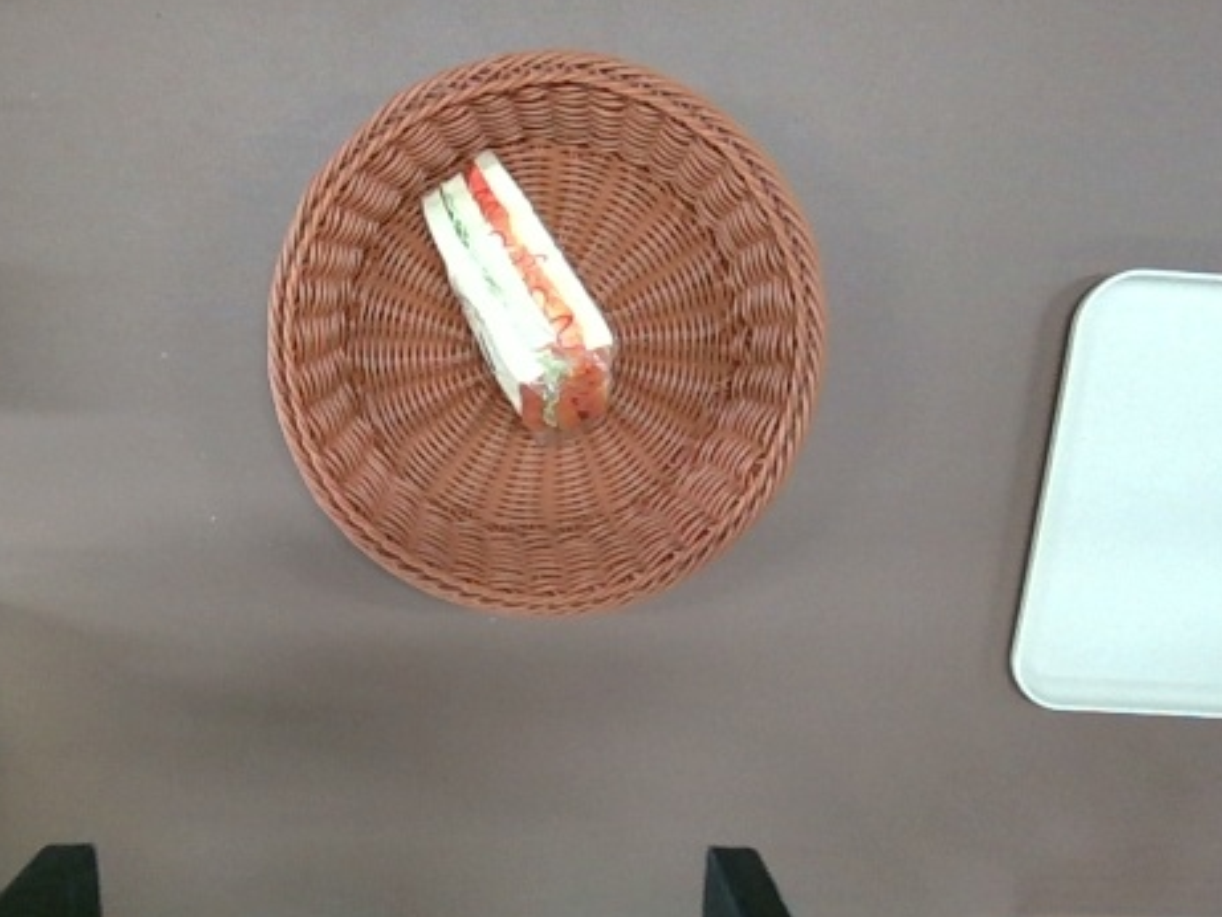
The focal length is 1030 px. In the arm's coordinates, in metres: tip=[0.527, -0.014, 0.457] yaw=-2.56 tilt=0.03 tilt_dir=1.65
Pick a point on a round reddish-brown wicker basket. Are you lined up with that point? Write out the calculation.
Round reddish-brown wicker basket: pixel (428, 507)
Spot straight below the gripper: (472, 477)
Error right in the image: about -0.026 m
Error up in the image: about -0.016 m
Image right, in the arm's axes = (cos(yaw), sin(yaw)) = (cos(-2.56), sin(-2.56)) = (-0.836, -0.549)
Image up, in the arm's axes = (-sin(yaw), cos(yaw)) = (0.549, -0.836)
Move = error right * image right + error up * image up = -0.026 * (-0.836, -0.549) + (-0.016) * (0.549, -0.836) = (0.013, 0.028) m
Target = tip + move = (0.527, -0.014) + (0.013, 0.028) = (0.540, 0.014) m
Distance to move = sqrt(0.013^2 + 0.028^2) = 0.031 m
Lined up (within 0.02 m)? 0.031 >= 0.02, so no
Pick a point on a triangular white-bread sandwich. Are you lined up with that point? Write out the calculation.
Triangular white-bread sandwich: pixel (520, 295)
Spot straight below the gripper: (472, 477)
Error right in the image: about 0.026 m
Error up in the image: about 0.099 m
Image right, in the arm's axes = (cos(yaw), sin(yaw)) = (cos(-2.56), sin(-2.56)) = (-0.836, -0.549)
Image up, in the arm's axes = (-sin(yaw), cos(yaw)) = (0.549, -0.836)
Move = error right * image right + error up * image up = 0.026 * (-0.836, -0.549) + 0.099 * (0.549, -0.836) = (0.033, -0.097) m
Target = tip + move = (0.527, -0.014) + (0.033, -0.097) = (0.560, -0.111) m
Distance to move = sqrt(0.033^2 + (-0.097)^2) = 0.102 m
Lined up (within 0.02 m)? 0.102 >= 0.02, so no
